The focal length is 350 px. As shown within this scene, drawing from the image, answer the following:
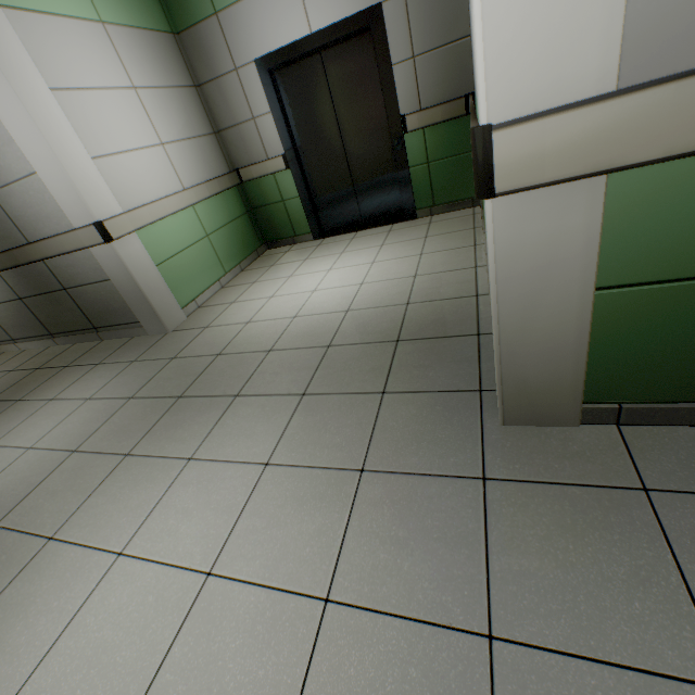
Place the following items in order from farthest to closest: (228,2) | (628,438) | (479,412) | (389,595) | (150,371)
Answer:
(228,2)
(150,371)
(479,412)
(628,438)
(389,595)

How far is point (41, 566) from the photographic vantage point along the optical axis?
1584 mm

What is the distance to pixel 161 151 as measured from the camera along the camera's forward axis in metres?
3.68

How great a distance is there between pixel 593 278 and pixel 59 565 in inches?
95.5

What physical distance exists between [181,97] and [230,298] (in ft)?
7.82

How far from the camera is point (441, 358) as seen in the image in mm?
2016

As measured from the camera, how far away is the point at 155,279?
3475mm

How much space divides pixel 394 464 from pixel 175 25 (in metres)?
5.32

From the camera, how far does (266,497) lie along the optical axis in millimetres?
1552

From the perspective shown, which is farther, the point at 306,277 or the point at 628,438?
the point at 306,277

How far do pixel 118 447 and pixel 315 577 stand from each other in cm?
164

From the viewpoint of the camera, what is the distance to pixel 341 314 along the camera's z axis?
2.84 meters

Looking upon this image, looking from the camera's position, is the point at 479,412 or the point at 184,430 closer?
the point at 479,412

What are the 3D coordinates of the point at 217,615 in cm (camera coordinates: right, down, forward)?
(-45, 93, 120)

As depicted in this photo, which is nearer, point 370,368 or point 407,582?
point 407,582

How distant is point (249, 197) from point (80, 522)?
4.41 meters

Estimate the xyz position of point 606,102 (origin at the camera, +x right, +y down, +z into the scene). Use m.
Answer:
(0.61, -0.57, 0.82)

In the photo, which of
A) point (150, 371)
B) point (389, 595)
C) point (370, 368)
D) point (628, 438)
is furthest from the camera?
point (150, 371)

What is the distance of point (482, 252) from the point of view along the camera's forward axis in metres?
3.08

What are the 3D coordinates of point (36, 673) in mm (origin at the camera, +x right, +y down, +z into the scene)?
(-1083, 1136, 1210)

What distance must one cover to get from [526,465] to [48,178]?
3.95 m

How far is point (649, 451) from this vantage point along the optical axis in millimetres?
1256

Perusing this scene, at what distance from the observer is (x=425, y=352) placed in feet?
6.93
